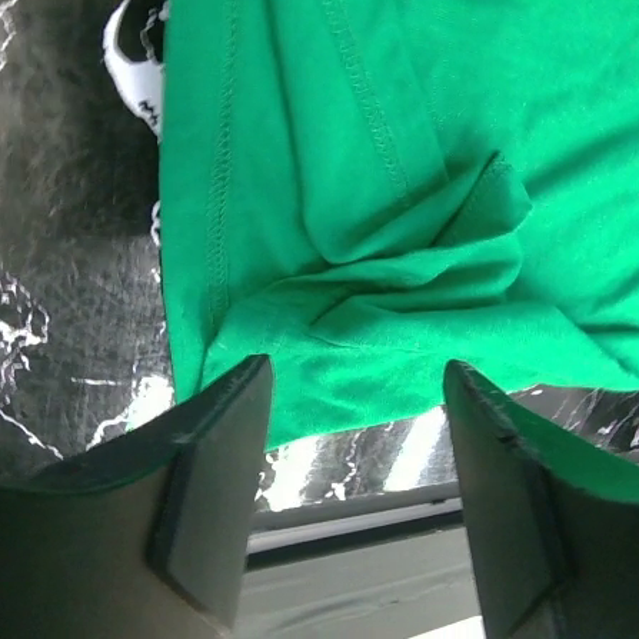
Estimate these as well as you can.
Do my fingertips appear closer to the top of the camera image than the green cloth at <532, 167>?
No.
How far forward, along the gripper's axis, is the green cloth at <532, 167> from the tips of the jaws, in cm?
Estimated 8.9 cm.
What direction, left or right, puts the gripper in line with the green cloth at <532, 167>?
Right!
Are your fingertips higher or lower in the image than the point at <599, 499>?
The fingertips are higher in the image.
